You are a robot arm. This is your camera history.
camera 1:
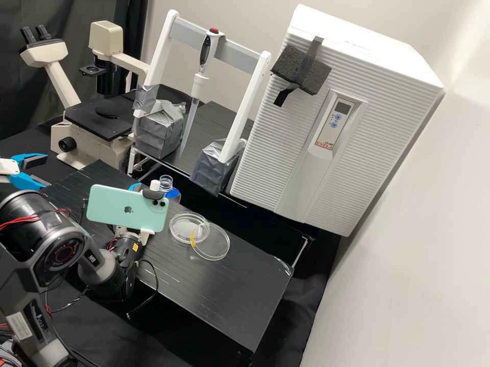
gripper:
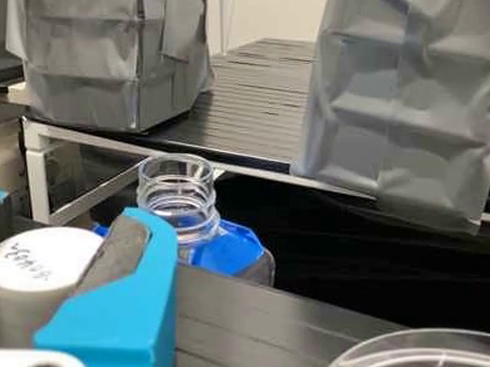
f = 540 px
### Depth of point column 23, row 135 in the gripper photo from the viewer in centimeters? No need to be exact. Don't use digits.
Forty-one centimetres

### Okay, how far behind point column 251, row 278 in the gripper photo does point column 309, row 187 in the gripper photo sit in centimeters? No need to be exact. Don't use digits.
Six centimetres

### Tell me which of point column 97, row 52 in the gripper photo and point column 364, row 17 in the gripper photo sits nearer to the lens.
Point column 364, row 17 in the gripper photo

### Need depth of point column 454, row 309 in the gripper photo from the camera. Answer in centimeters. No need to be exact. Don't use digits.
Forty-eight centimetres

